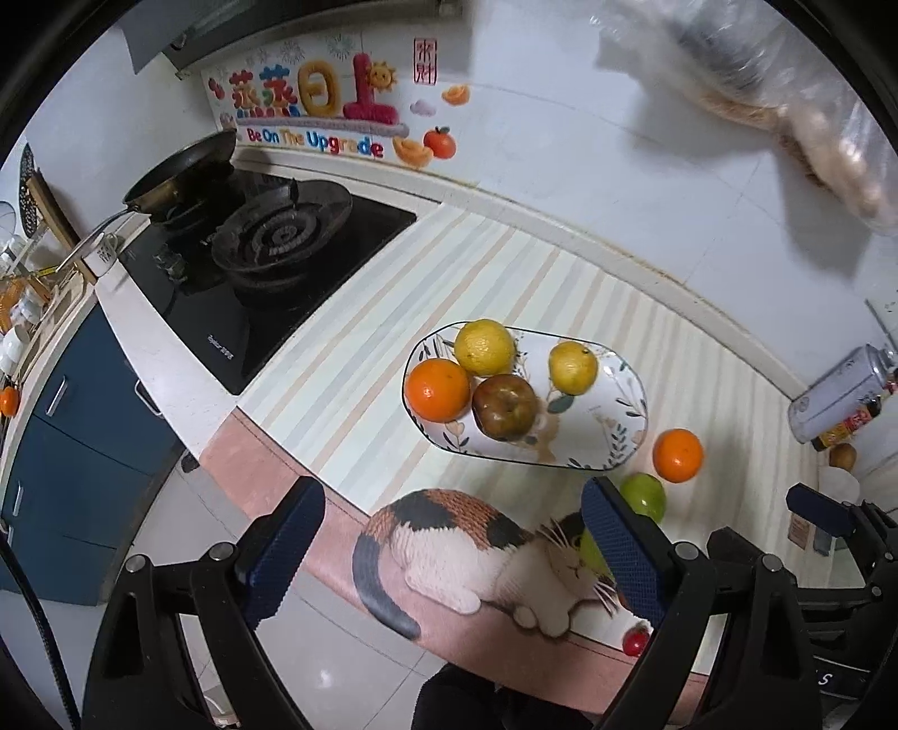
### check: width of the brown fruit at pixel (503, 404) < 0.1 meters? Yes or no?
yes

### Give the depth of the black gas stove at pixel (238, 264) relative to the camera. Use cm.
43.6 centimeters

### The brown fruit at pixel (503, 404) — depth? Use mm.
314 millimeters

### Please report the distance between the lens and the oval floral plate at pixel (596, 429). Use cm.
36.3 centimeters

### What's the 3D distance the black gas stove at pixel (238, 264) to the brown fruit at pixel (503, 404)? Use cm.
44.3 centimeters

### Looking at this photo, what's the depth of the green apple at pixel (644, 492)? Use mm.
293 millimeters

